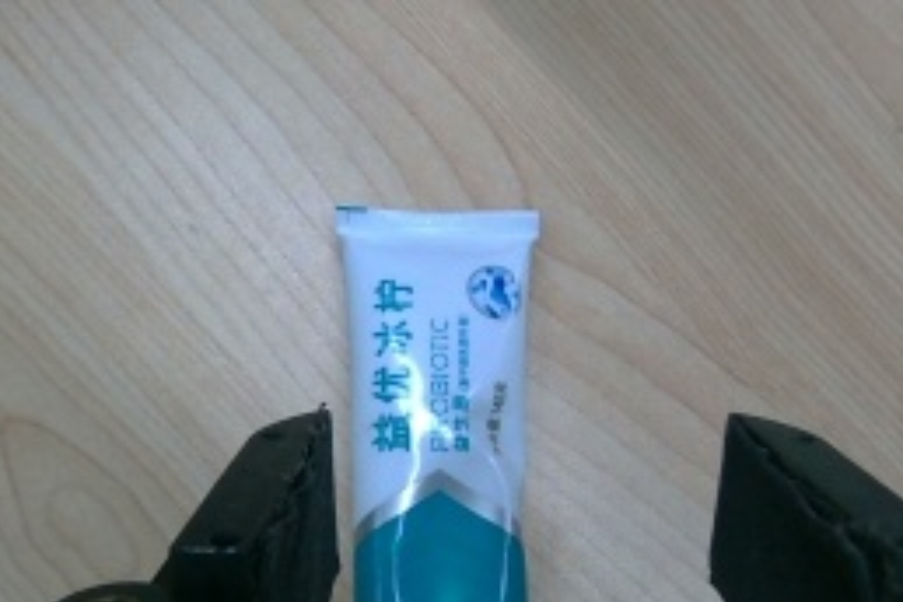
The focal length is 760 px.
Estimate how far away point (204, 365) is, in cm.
17.0
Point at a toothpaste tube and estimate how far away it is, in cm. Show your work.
Location: (432, 264)
Edges: (358, 523), (516, 523)
Apparent size = 516 − 358 = 158 px
Physical size ≈ 3.2 cm
Distance = focal length × physical size / apparent size = 760 × 3.2 / 158 = 15.4 cm
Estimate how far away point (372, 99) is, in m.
0.186
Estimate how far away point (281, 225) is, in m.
0.178
